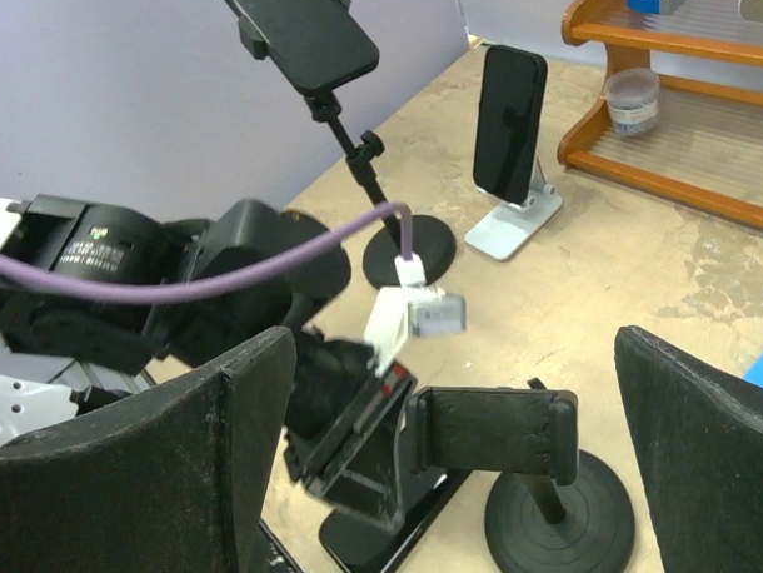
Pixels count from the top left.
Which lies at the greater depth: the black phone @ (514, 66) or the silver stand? The silver stand.
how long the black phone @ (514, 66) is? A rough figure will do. 15 centimeters.
